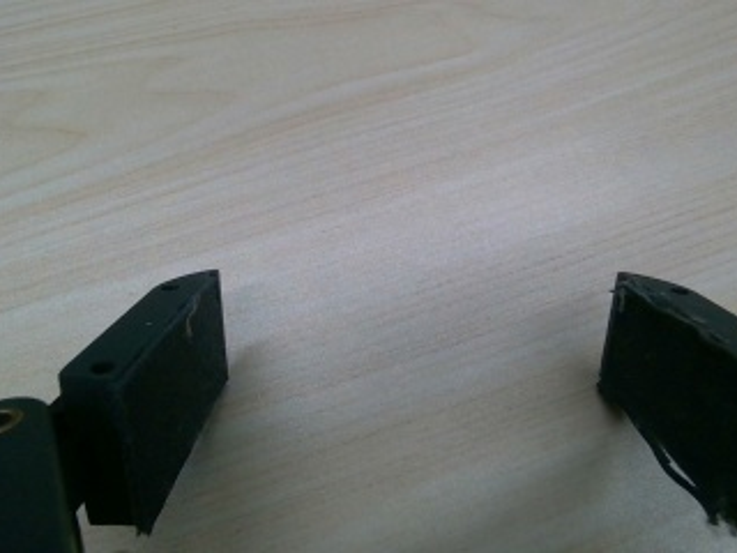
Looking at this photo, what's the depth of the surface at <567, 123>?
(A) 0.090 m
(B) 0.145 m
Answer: B
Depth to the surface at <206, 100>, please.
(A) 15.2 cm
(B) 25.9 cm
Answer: A
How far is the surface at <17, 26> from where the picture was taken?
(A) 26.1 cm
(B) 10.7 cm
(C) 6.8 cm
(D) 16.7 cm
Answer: D
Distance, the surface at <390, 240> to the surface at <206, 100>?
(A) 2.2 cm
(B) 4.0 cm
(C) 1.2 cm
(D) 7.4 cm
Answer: D
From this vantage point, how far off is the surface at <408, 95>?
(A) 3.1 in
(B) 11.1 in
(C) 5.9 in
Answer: C
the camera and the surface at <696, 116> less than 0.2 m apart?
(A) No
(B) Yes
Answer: B
